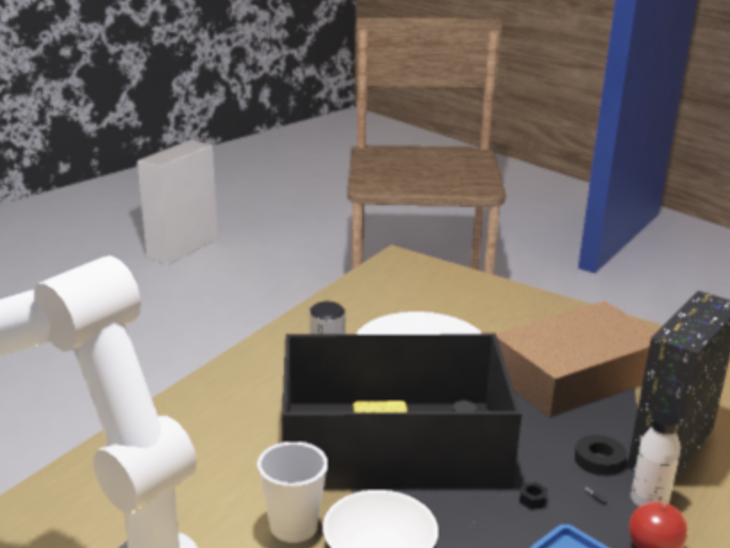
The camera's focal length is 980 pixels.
i need the depth for the box located at (x=688, y=372)
Measure in centimetres. Round it. Don't use digits.
Answer: One hundred twenty-three centimetres
In this image, which is closer: the bottle located at (x=657, y=461) or the point at (x=373, y=33)?
Answer: The bottle located at (x=657, y=461)
Estimate how far from the lens the point at (x=473, y=343) is. Measure in centimetres. Round it. Don't use digits.
Answer: One hundred forty-one centimetres
